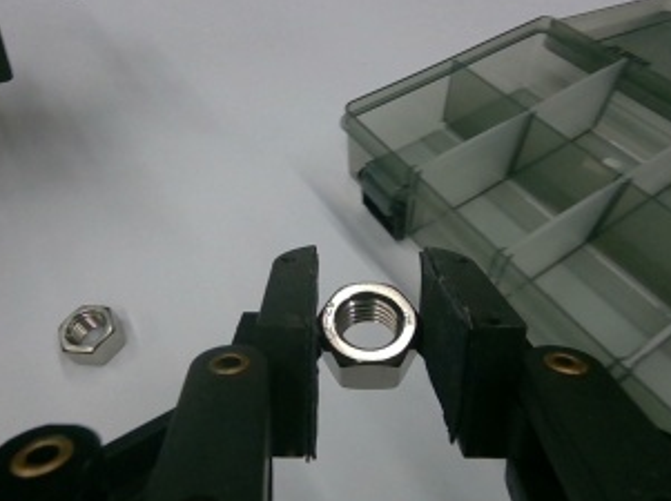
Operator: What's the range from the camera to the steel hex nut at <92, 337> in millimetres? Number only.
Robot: 188
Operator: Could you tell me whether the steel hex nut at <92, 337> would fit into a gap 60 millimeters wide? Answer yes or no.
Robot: yes
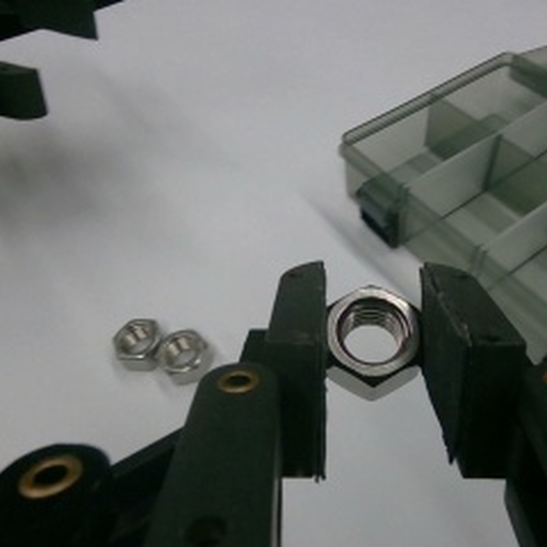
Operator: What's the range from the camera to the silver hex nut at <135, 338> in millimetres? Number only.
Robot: 227
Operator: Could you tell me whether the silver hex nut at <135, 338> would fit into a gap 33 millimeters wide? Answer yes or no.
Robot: yes
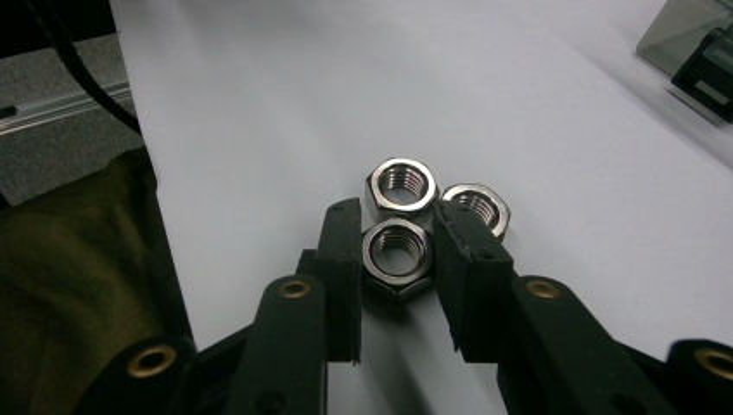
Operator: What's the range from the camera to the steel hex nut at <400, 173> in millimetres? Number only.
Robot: 109
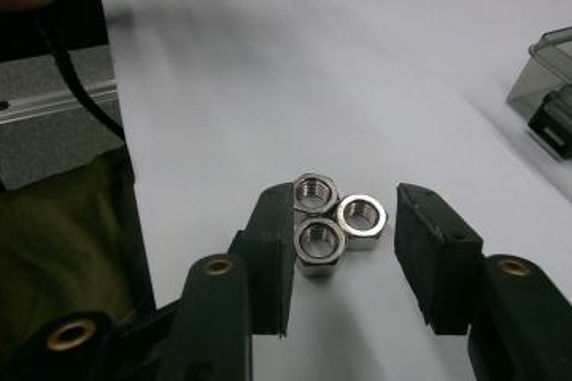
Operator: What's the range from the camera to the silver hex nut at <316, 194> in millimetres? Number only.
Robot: 149
